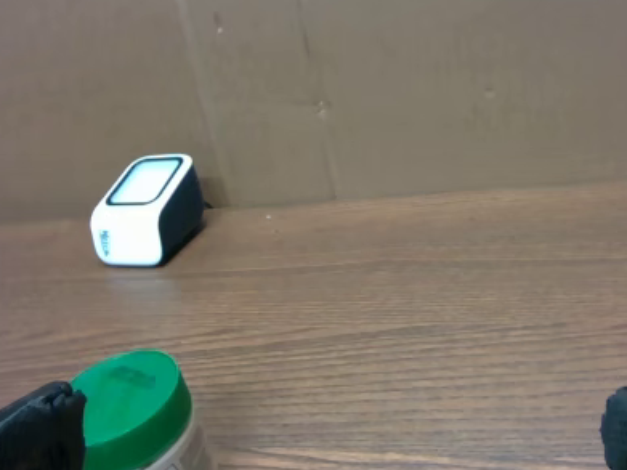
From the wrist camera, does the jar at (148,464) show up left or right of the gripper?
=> Hmm, left.
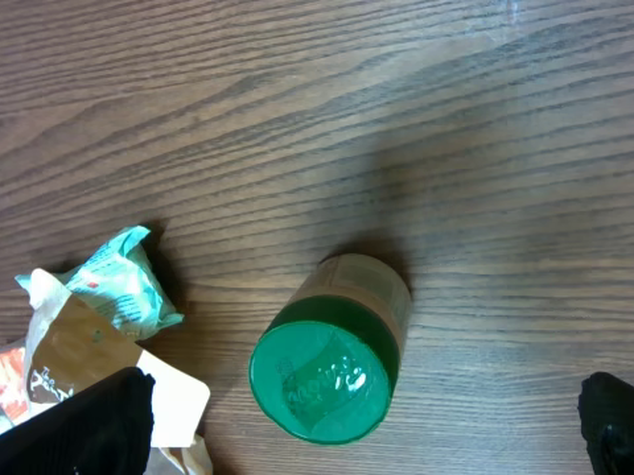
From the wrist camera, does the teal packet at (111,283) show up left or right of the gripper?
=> Hmm, left.
